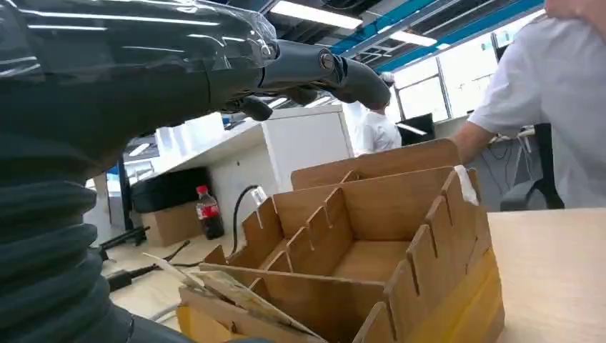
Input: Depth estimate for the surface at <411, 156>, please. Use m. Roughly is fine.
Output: 0.26 m
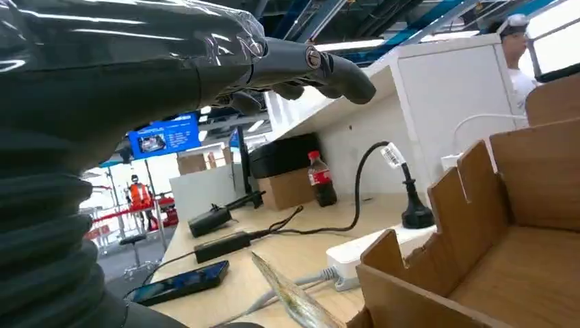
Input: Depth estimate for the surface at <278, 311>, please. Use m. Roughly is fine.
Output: 0.29 m
